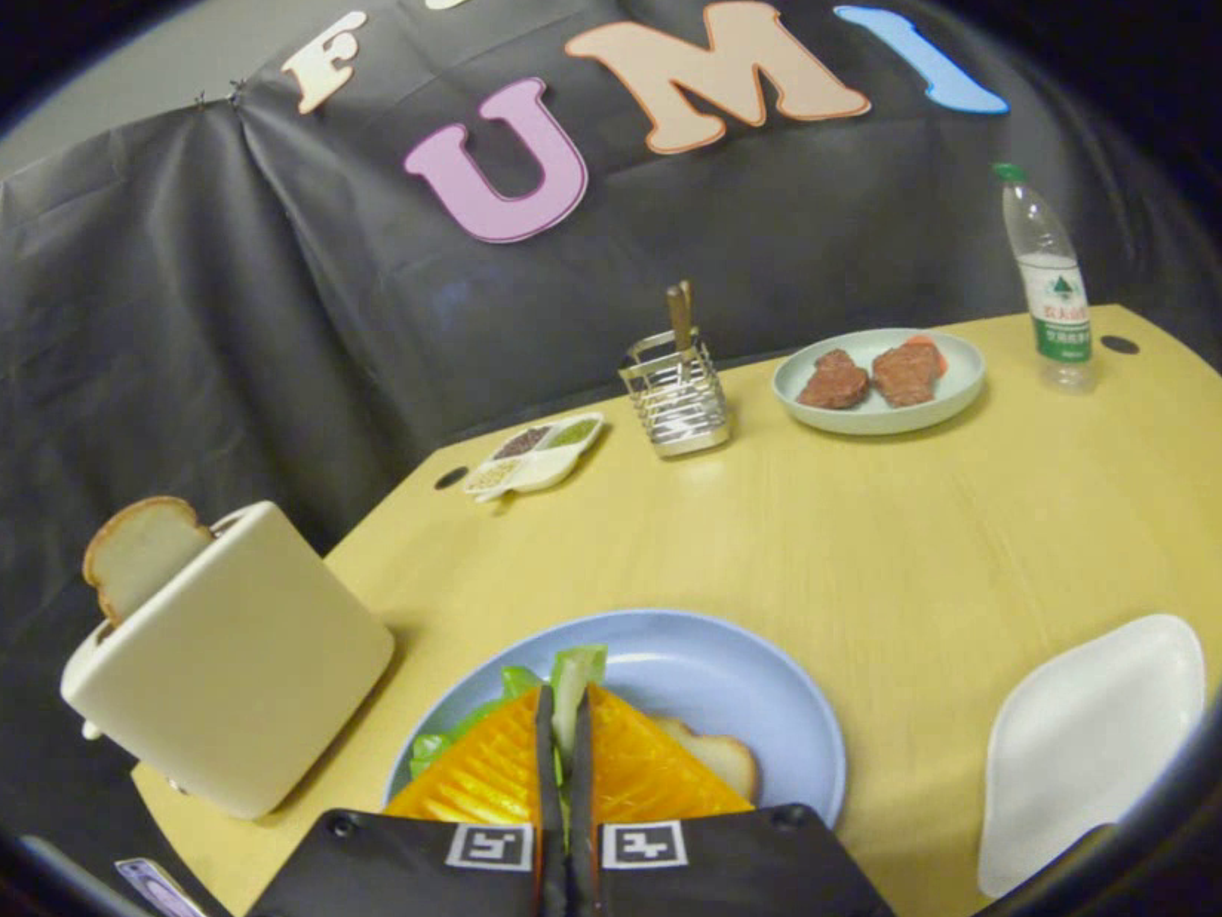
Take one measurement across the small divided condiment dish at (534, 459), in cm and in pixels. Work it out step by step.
True size ≈ 18.1 cm
Opposite edges: (471, 495), (605, 421)
Size in pixels = √((605 − 471)² + (495 − 421)²) = 153 px
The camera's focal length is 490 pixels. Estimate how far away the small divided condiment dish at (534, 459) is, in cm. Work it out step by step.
Distance = focal length × true size / size in pixels = 490 × 18.1 / 153 = 58.0 cm
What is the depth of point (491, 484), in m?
0.545
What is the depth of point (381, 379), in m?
0.930
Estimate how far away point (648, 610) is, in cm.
22.8
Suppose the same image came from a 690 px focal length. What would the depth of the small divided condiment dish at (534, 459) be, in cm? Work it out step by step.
Distance = focal length × true size / size in pixels = 690 × 18.1 / 153 = 81.6 cm
